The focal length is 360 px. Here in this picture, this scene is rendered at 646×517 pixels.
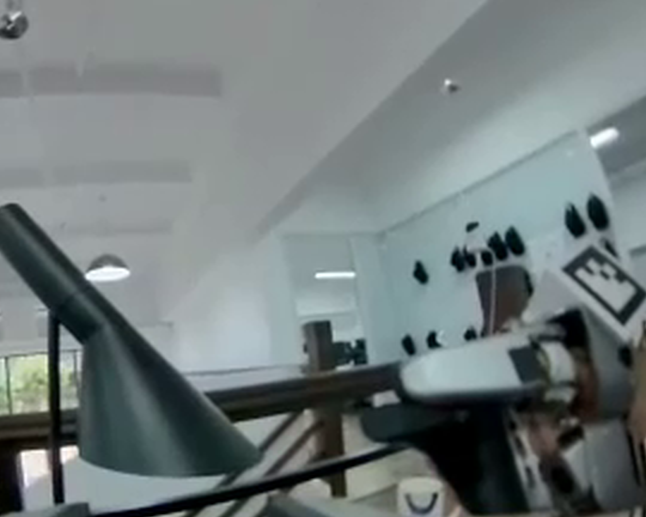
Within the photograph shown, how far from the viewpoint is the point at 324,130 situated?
264.7 cm

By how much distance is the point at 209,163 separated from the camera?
4.501 meters

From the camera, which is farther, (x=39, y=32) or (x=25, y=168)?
(x=25, y=168)

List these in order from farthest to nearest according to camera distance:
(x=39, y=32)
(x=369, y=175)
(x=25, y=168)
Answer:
(x=369, y=175) → (x=25, y=168) → (x=39, y=32)

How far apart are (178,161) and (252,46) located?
186.4 cm

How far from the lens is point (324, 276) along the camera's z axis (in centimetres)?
465.9

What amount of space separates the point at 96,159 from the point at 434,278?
425.9cm

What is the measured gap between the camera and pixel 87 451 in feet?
0.726

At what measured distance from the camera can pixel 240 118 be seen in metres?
3.706

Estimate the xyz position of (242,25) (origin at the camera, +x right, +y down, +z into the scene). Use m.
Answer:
(-0.568, -2.160, 3.120)

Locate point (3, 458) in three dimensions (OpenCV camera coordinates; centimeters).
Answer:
(-60.6, 39.8, 44.9)

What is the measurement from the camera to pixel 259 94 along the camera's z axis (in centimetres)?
335.2

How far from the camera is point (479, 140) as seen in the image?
3775 millimetres

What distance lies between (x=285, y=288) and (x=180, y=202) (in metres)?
2.433

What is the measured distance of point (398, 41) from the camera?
1.999 m

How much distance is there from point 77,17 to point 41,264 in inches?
127.87

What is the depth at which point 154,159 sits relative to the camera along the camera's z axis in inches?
169.42

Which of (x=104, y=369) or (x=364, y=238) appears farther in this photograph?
(x=364, y=238)

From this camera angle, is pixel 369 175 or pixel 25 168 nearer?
pixel 25 168

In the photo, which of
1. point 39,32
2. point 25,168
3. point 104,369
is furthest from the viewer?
point 25,168

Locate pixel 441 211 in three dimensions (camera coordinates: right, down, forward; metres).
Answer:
(1.314, -0.521, 4.305)

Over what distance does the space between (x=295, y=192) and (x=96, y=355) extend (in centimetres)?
296.6

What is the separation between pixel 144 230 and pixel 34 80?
128.13 inches
